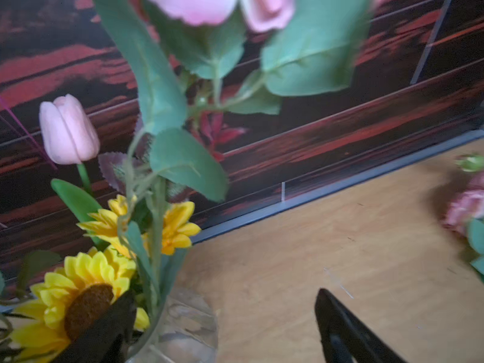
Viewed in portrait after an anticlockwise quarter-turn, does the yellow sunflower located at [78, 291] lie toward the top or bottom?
bottom
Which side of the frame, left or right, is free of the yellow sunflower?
right
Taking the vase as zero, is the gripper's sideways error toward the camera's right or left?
right
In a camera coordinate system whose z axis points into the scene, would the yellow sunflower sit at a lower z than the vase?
yes
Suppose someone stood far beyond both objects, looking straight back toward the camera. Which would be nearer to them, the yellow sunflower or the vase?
the vase
